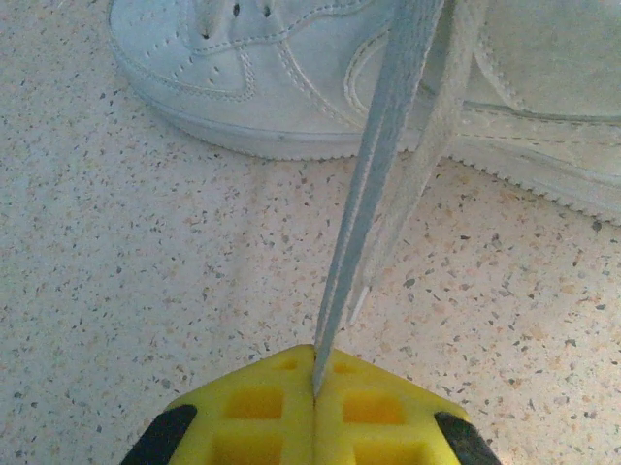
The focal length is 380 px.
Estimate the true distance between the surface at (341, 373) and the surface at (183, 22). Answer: Somewhere around 13 cm.
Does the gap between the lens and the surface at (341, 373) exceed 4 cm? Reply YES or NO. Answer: YES.
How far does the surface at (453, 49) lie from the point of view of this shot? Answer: The camera is 10 cm from the surface at (453, 49).
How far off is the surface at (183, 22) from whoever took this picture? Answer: The depth is 14 cm.
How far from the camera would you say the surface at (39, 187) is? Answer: About 22 cm from the camera.
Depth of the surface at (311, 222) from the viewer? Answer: That's 17 cm.
